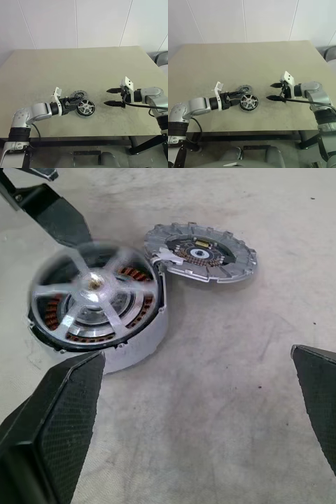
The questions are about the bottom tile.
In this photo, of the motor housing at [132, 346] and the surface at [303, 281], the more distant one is the surface at [303, 281].
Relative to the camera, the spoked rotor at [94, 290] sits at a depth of 18.0 cm.
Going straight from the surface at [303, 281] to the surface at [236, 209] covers 12.3 cm.
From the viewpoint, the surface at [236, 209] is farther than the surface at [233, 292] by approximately 7.0 cm.
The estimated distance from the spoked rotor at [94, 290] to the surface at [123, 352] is 4.8 cm.
